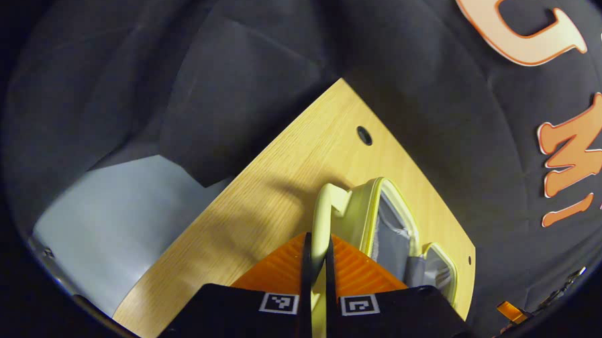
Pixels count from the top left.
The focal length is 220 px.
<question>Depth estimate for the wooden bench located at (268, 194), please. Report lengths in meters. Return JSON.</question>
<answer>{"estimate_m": 0.282}</answer>
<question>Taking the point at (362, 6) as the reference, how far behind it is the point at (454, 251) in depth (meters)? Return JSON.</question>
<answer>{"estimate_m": 0.292}</answer>
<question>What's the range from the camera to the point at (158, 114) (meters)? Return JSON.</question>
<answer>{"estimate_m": 0.672}</answer>
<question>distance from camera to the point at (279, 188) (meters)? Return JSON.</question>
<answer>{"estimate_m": 0.298}</answer>
